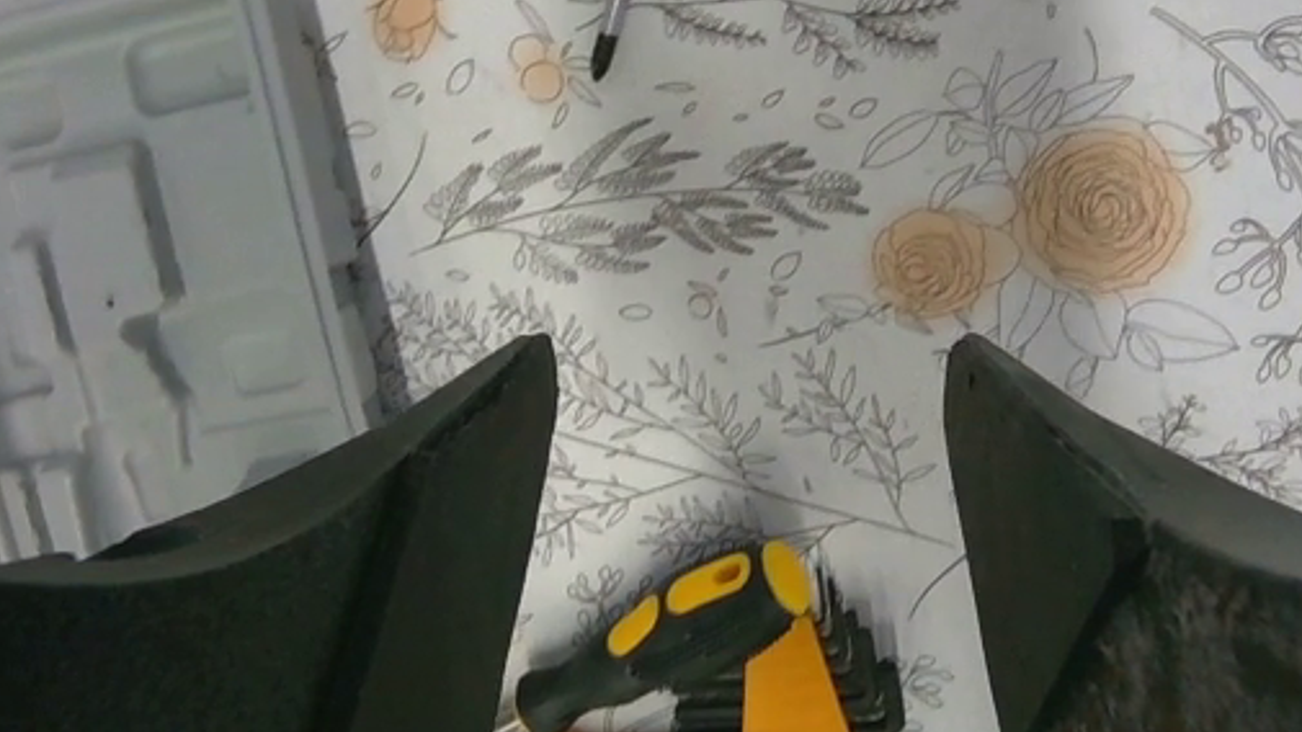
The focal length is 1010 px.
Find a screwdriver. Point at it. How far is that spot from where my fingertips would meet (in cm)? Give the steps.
Where the fingertips would meet: pixel (747, 359), depth ~ 14.9 cm
Screwdriver: pixel (723, 609), depth ~ 23.2 cm
Ahead = object depth - fingertip depth = 23.2 - 14.9 = 8.3 cm
Right of the fingertips ~ -0.6 cm
Down from the fingertips ~ 6.8 cm
Distance = sqrt(ahead**2 + right**2 + down**2) = sqrt(8.3**2 + (-0.6)**2 + 6.8**2) = 10.7 cm
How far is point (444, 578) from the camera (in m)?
0.097
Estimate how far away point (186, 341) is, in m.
0.259
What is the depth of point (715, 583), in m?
0.234
